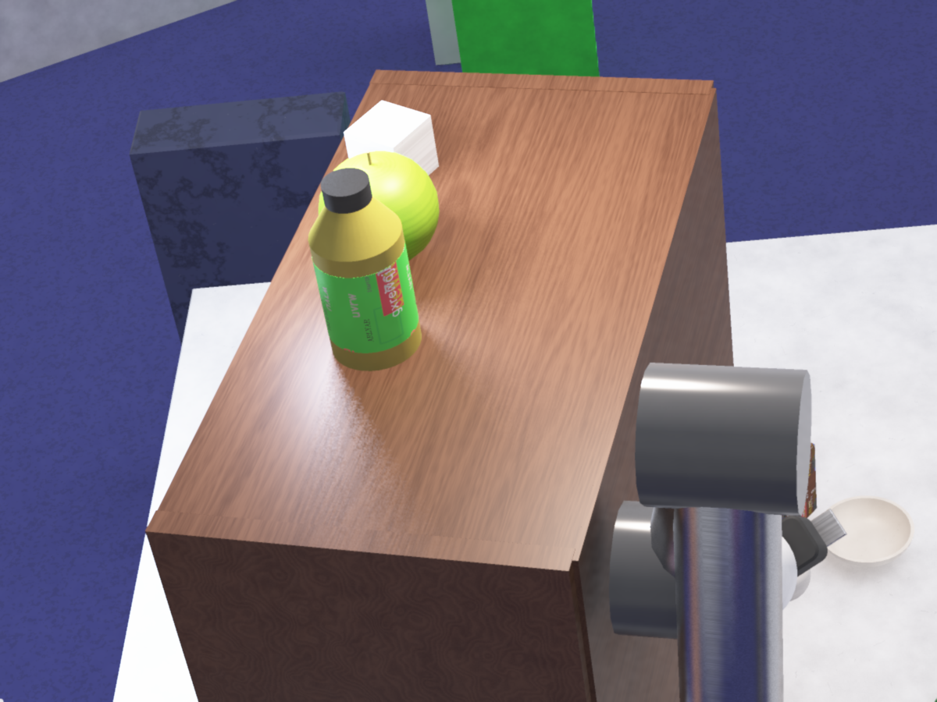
> Which is closer to the camera if you compare the point at (718, 453) and the point at (452, 62)?
[A] the point at (452, 62)
[B] the point at (718, 453)
B
> The bottle near (363, 275): more than 5.5 feet from the lens or not?
[A] No
[B] Yes
A
> What distance separates the point at (497, 382) from the camera?
[A] 9.6 feet
[B] 4.5 feet
[C] 1.0 feet
[D] 2.1 feet
B
> What's the distance from my viewpoint to the point at (870, 509)?
[A] 6.3 feet
[B] 9.8 feet
A
